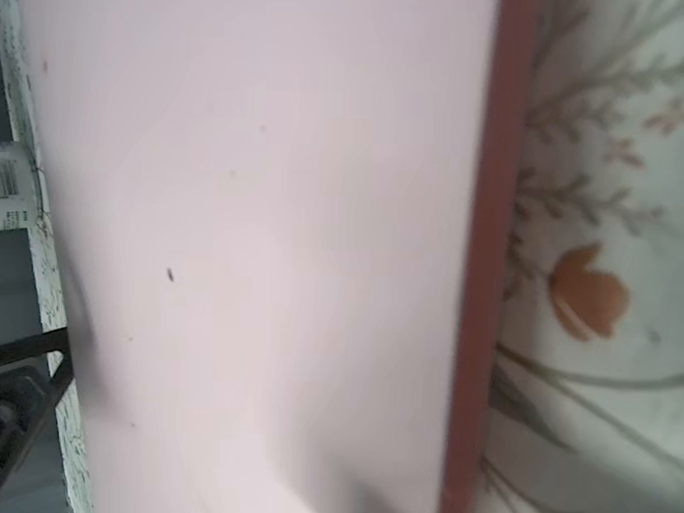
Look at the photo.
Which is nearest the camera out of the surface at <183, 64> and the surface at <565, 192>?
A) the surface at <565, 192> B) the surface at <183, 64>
A)
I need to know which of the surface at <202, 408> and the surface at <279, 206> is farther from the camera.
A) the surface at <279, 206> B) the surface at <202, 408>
B)
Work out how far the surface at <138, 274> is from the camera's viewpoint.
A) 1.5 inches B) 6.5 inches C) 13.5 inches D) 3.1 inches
B)
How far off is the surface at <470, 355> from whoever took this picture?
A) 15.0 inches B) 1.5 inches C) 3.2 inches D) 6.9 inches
C)
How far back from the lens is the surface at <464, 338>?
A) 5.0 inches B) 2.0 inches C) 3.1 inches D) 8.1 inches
C)
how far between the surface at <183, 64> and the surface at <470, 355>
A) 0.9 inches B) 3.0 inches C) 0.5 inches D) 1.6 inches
B)
